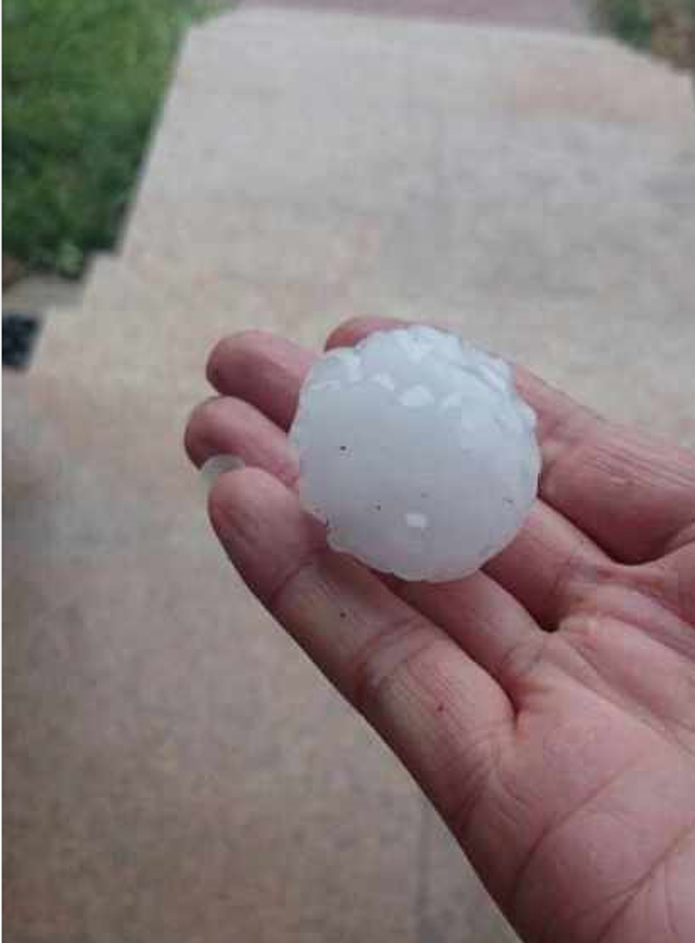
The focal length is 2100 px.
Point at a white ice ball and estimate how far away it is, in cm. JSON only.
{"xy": [415, 452], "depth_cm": 36.0}
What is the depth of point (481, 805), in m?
0.34
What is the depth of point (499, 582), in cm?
38.7
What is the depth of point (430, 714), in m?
0.35
